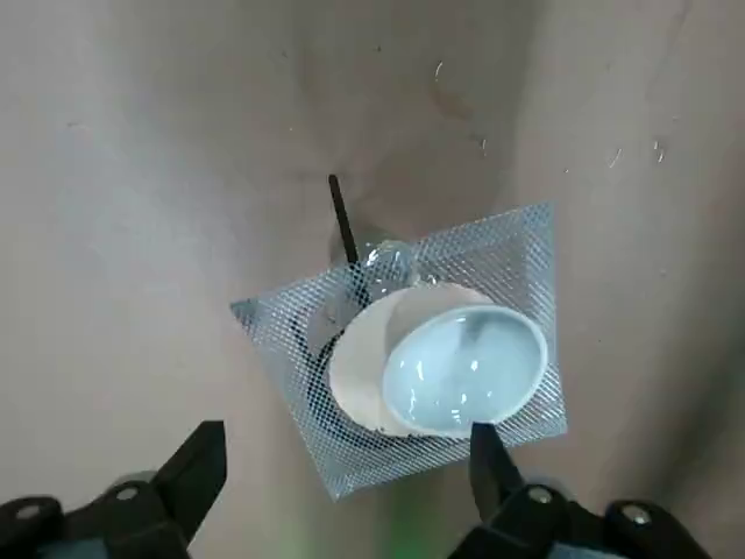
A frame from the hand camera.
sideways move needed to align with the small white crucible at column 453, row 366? Right: 3.9 centimetres
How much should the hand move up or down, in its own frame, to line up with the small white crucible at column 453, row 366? Up: 1.7 centimetres
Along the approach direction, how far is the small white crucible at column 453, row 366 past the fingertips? 2.3 centimetres
